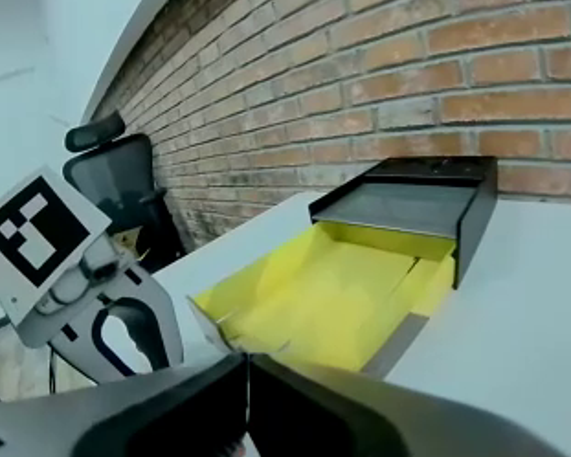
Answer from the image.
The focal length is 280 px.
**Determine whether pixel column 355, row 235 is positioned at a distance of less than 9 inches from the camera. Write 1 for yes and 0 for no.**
0

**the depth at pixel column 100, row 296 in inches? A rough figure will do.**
Around 7 inches.

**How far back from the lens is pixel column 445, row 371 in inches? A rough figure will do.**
Around 8 inches.

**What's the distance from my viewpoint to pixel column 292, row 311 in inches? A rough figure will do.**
Around 12 inches.

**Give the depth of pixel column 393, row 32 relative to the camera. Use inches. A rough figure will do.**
Around 16 inches.

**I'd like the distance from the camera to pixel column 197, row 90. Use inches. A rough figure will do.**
Around 33 inches.

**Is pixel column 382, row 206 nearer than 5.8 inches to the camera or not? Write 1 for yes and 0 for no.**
0

